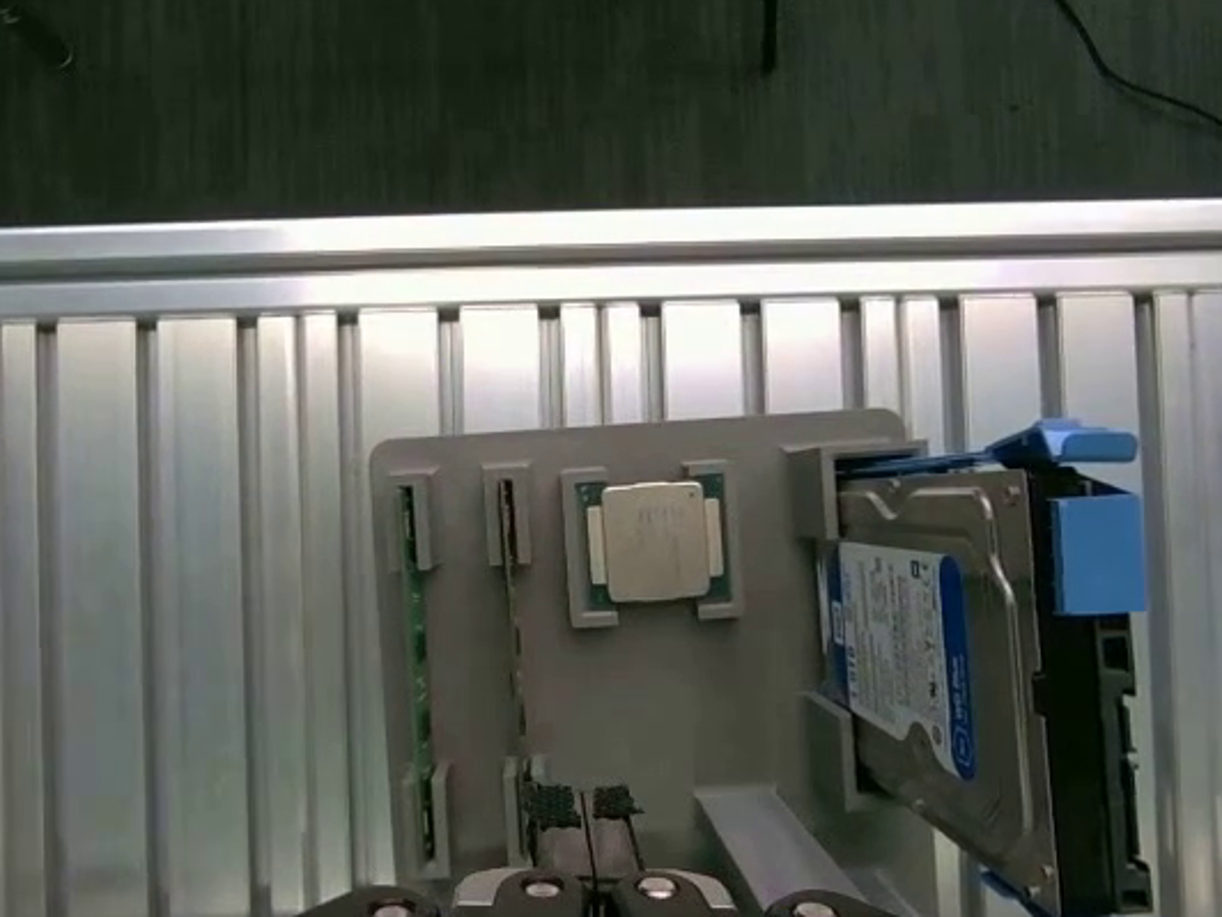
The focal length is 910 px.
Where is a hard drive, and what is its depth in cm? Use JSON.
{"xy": [984, 681], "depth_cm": 22.2}
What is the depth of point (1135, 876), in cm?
19.9
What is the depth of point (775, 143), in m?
1.233
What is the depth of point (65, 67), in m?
1.204
